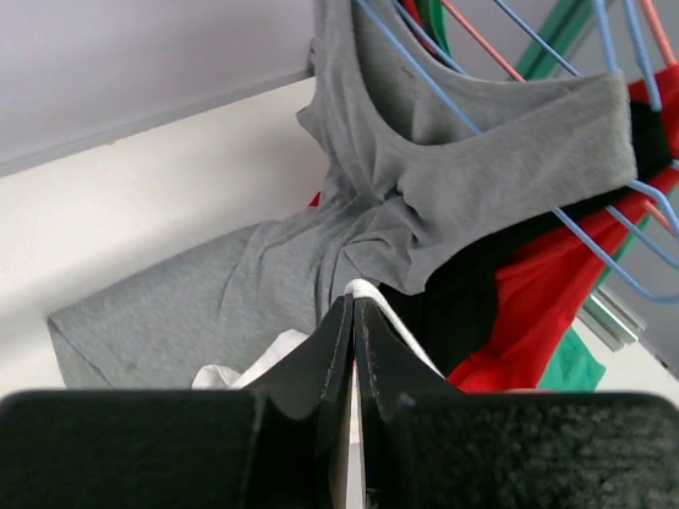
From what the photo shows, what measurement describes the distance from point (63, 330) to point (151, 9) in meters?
0.342

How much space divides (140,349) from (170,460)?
1.534 feet

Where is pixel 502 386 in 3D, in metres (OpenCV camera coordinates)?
(0.146, 0.118, 0.425)

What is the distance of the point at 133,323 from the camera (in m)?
0.470

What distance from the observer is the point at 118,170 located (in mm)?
559

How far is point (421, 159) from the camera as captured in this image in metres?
0.335

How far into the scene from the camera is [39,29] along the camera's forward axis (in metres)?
0.460

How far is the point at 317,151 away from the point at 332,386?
594mm

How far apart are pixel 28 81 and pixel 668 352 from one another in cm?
84.7

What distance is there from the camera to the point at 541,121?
0.230 metres

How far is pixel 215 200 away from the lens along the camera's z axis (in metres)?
0.570

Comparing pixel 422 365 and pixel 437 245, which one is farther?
pixel 437 245

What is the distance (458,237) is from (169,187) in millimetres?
367

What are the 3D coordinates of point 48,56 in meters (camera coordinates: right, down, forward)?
(-0.290, -0.197, 0.484)

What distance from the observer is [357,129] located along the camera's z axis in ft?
1.276

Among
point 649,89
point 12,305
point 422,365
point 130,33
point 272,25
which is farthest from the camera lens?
point 272,25

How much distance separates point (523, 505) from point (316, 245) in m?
0.442

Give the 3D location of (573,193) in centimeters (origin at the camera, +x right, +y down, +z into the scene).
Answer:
(11.2, -2.9, 22.4)

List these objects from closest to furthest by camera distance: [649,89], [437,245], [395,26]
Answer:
1. [649,89]
2. [395,26]
3. [437,245]

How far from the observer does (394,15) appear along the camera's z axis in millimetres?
303

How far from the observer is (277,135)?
651 mm

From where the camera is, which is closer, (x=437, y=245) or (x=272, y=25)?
(x=437, y=245)

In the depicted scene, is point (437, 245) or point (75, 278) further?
point (75, 278)
